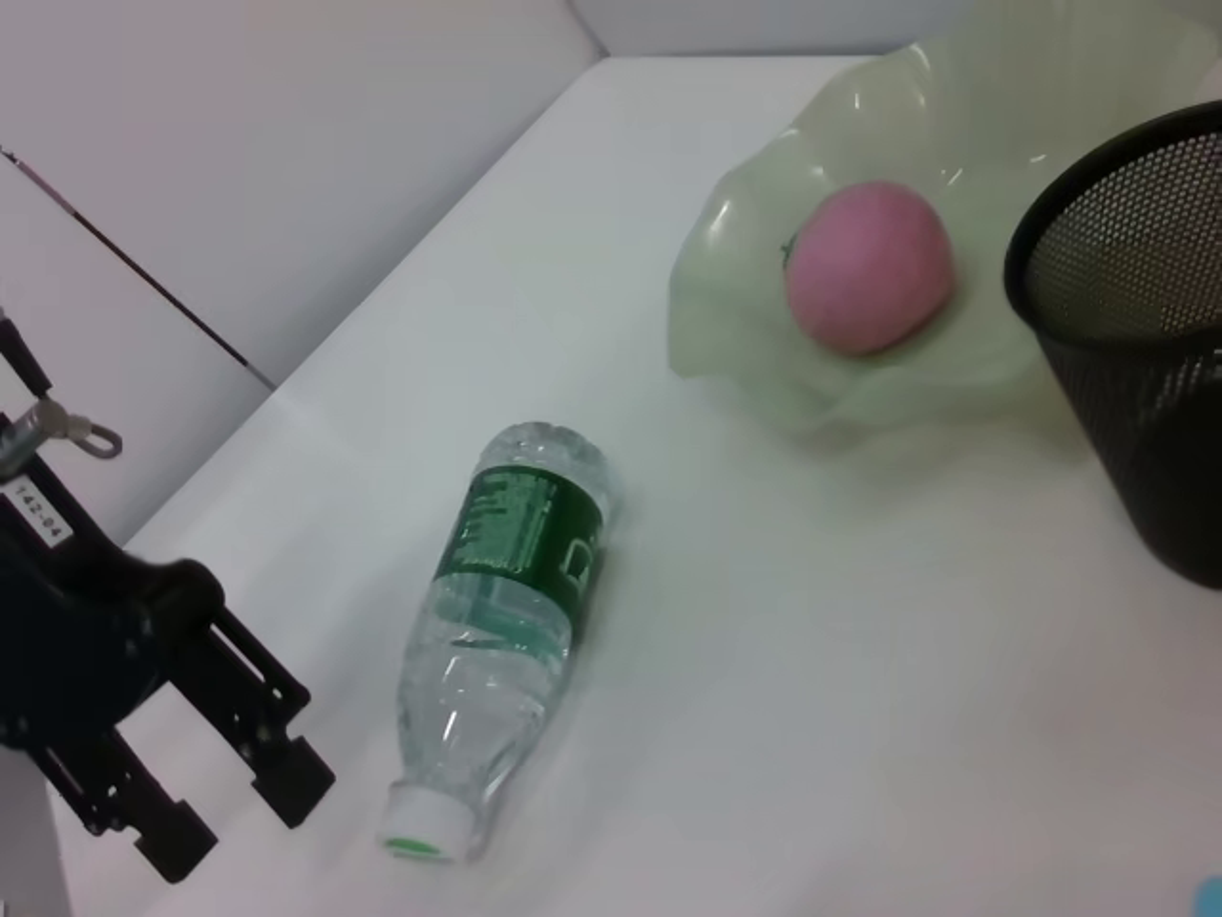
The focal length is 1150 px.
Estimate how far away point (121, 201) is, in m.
0.791
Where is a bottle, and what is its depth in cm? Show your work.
Position in the image: (485, 660)
Edges: (429, 858), (553, 426)
Span in the image = √((553 - 429)² + (858 - 426)²) = 449 px
True span ≈ 17.7 cm
Distance = focal length × true span / span in the image = 1150 × 17.7 / 449 = 45.3 cm
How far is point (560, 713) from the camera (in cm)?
44.6
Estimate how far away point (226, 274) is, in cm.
83.9
